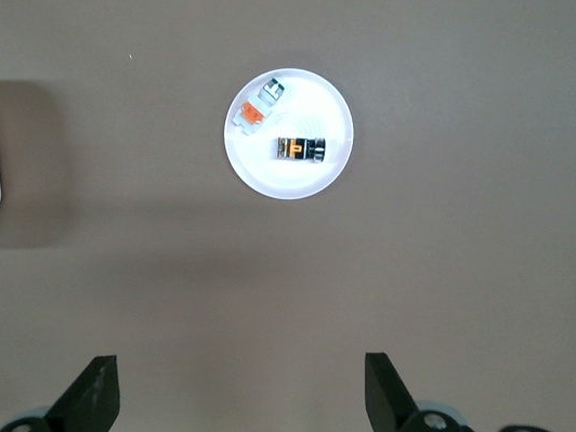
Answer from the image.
In camera coordinates, the point at (x=309, y=274) has a depth of 65.0 cm.
The point at (x=116, y=397) lies at roughly 14.7 cm from the camera.
The point at (x=515, y=10) sits 57.9 cm from the camera.
In camera coordinates, the point at (x=195, y=180) has a depth of 62.5 cm.
The point at (x=352, y=308) has a depth from the camera of 65.9 cm.
